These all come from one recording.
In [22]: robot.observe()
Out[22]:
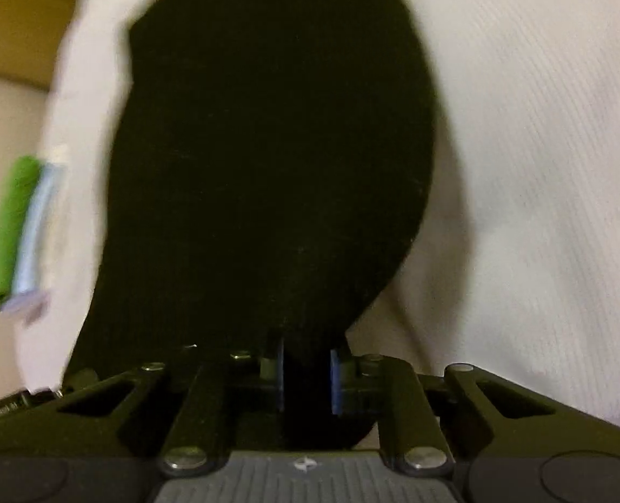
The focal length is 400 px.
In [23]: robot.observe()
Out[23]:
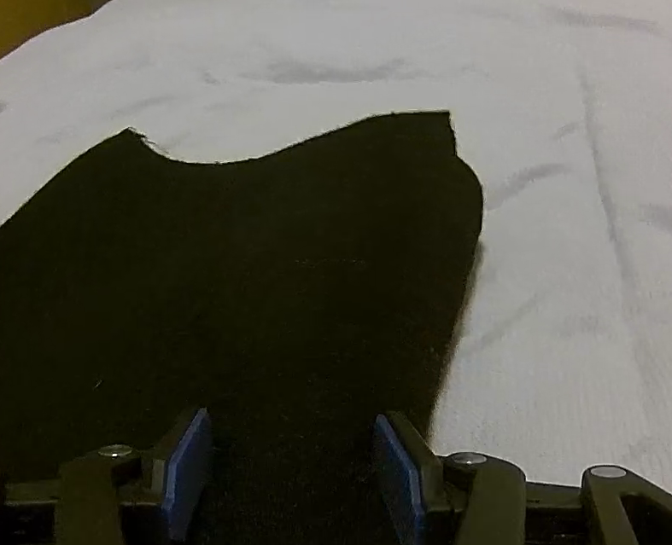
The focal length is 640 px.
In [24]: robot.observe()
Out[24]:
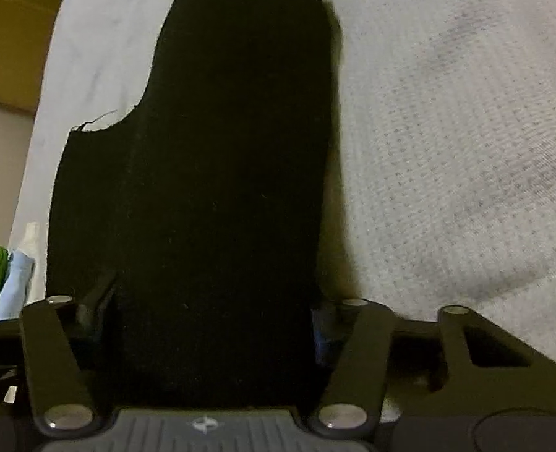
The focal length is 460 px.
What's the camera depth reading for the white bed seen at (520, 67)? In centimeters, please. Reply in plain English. 11.4 centimetres.
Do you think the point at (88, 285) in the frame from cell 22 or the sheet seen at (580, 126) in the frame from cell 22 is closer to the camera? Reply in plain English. That's the sheet seen at (580, 126) in the frame from cell 22.
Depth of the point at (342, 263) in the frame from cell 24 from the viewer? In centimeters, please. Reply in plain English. Its depth is about 15.1 centimetres.
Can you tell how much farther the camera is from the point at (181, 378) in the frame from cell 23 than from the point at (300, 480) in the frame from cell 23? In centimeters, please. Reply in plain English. Roughly 3.4 centimetres farther from the camera.
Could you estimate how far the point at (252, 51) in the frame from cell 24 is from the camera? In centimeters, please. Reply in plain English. The point at (252, 51) in the frame from cell 24 sits about 16.9 centimetres away.
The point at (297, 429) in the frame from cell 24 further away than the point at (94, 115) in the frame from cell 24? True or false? False.
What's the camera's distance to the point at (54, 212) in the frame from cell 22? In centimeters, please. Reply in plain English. 60.4 centimetres, roughly.
